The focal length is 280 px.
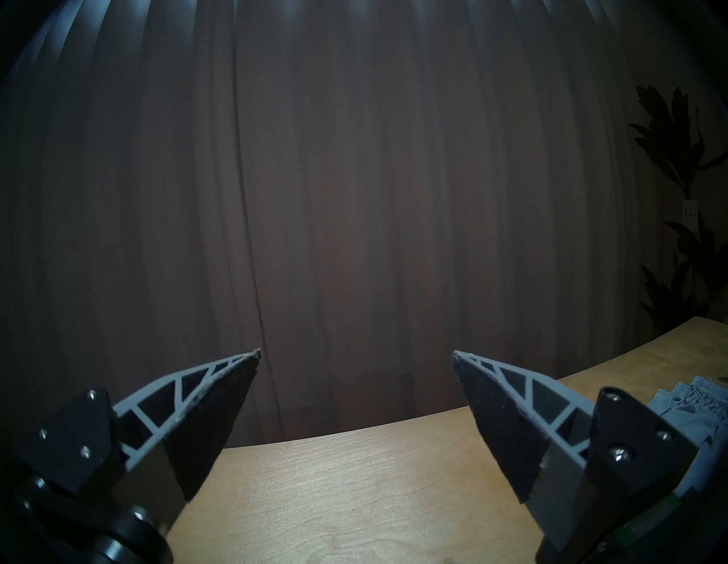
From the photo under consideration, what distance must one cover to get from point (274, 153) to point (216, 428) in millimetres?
849

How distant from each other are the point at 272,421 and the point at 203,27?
1305 mm

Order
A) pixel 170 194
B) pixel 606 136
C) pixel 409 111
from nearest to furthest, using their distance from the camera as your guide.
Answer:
pixel 170 194 < pixel 409 111 < pixel 606 136

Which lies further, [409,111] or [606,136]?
[606,136]

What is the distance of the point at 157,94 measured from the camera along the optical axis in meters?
0.70

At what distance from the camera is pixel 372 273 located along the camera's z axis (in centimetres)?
87.2

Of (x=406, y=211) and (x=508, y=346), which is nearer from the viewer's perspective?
(x=406, y=211)

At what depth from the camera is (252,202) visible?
31.14 inches

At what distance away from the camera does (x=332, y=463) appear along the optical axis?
1.011 feet

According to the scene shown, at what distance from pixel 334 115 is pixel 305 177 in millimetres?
210

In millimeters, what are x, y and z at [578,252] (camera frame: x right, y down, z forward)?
(856, -110, 986)

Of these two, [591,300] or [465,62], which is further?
[591,300]

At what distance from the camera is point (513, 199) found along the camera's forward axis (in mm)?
920

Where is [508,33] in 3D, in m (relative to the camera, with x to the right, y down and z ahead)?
(0.571, -0.952, 0.860)

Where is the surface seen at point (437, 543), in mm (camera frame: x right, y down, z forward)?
(65, 222, 195)

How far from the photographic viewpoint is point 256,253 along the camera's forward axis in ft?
2.65

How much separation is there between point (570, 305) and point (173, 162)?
1.47 m

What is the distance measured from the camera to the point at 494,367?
8.6 cm

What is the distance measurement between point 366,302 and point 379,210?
29.1 centimetres

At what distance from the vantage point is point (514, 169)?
0.91m

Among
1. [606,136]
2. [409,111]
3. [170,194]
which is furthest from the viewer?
[606,136]

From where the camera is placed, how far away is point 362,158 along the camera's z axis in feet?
2.72

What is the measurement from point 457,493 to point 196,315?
0.81 m
